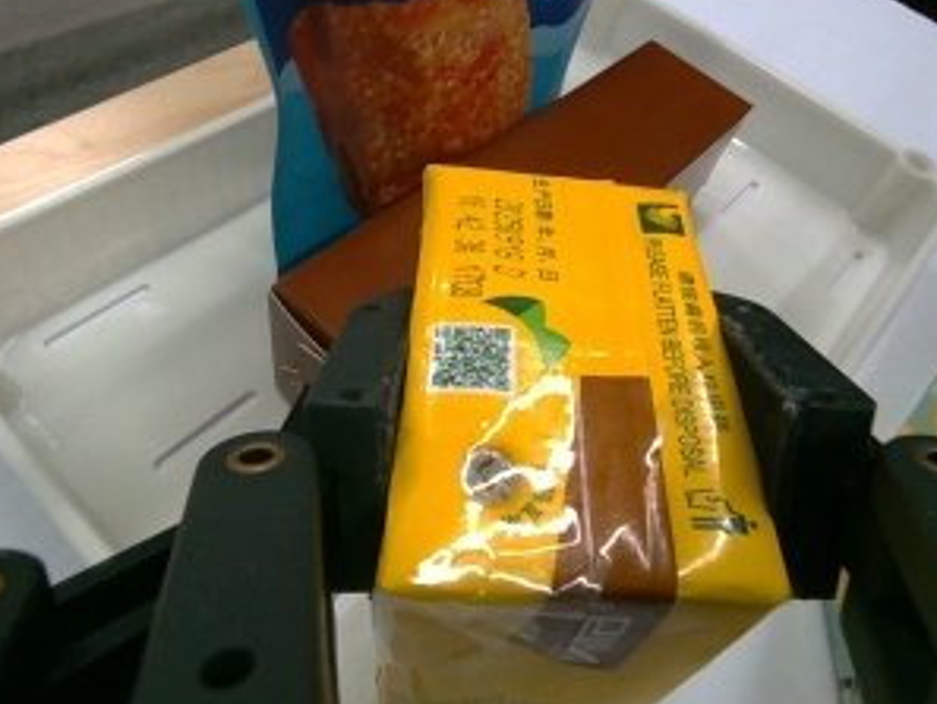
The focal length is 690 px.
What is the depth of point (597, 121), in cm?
22.7
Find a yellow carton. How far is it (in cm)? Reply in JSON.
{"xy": [582, 563], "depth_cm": 7.1}
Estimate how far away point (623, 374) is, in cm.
8.7
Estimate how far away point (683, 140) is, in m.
0.23
